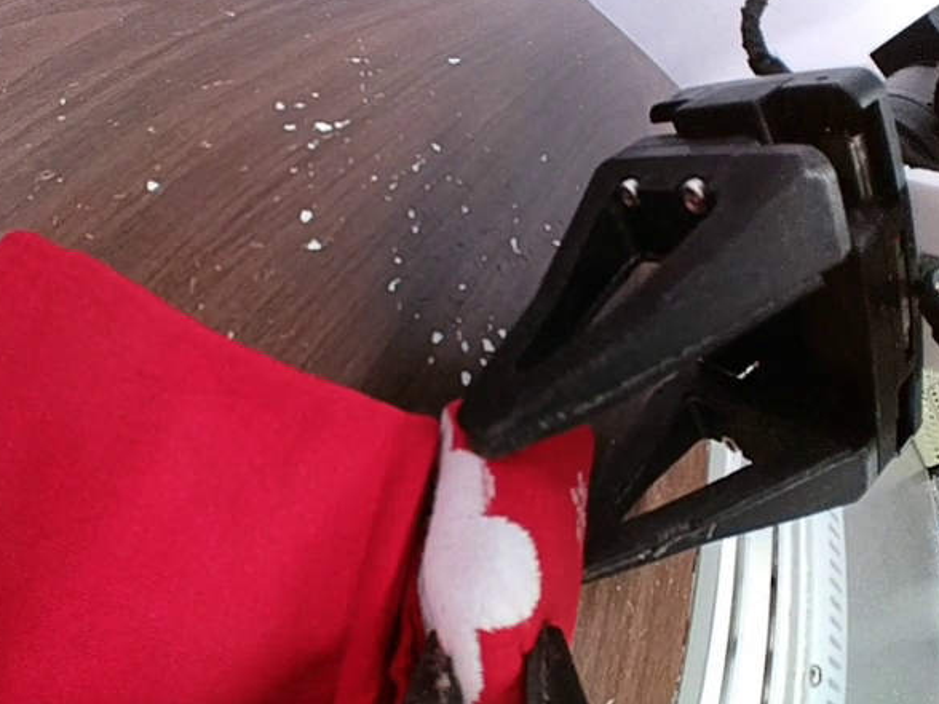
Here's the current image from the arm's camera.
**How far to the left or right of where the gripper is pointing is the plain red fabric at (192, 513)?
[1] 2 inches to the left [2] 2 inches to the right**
1

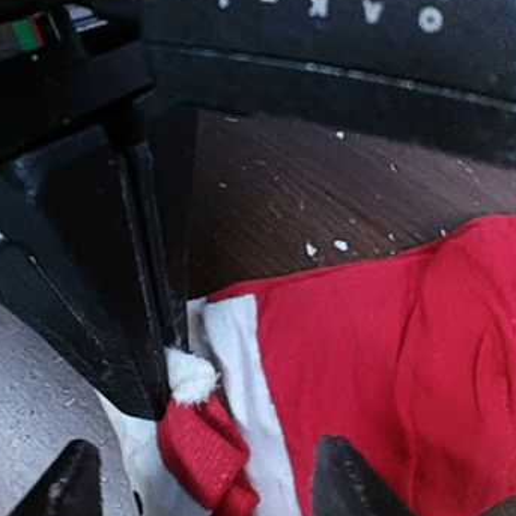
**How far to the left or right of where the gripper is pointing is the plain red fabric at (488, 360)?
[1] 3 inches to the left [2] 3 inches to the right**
2

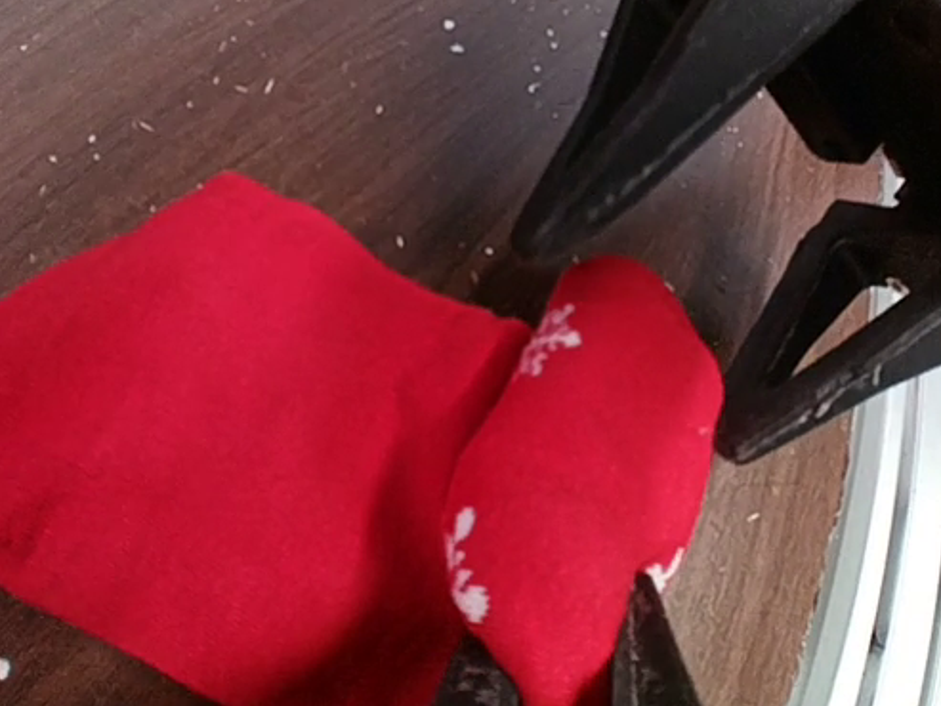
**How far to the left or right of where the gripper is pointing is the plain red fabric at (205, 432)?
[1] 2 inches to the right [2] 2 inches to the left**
2

